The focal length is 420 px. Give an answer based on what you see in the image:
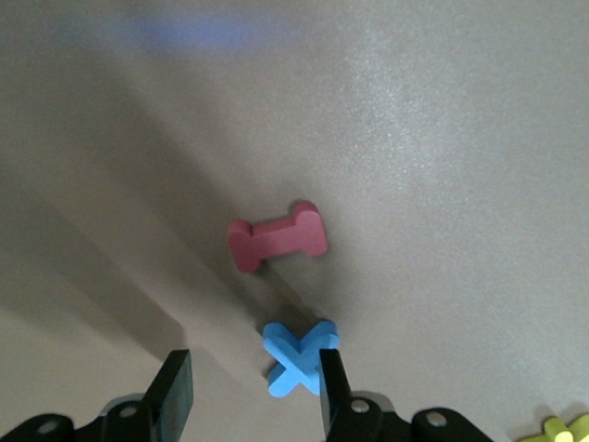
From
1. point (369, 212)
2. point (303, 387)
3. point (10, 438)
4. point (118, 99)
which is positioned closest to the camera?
point (10, 438)

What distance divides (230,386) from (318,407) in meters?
0.038

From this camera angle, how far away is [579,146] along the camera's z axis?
0.456 feet

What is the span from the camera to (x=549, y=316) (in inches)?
6.53

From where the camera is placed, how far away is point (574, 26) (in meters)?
0.124

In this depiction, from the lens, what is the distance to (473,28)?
122 millimetres

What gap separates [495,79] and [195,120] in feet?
0.304

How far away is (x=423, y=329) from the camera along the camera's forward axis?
6.44 inches

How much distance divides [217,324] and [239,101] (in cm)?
8.2

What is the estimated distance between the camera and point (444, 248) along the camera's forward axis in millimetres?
150

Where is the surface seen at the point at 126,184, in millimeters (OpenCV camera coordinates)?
(-54, -12, 132)

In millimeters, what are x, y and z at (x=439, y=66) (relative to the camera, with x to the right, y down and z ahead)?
(43, -46, 125)

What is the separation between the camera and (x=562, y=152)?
13.9 centimetres

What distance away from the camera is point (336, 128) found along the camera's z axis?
0.130 metres

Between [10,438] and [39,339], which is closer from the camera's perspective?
[10,438]

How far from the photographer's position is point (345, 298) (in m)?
0.156

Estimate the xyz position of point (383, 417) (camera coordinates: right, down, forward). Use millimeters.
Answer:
(24, 53, 113)

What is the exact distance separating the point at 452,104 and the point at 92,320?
145 mm

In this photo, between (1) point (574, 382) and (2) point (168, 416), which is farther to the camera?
(1) point (574, 382)

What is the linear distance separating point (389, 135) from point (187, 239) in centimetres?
7.5

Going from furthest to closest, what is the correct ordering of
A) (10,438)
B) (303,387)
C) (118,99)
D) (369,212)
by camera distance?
(303,387), (369,212), (118,99), (10,438)

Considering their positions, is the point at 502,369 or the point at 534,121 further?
the point at 502,369

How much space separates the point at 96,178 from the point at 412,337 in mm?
129
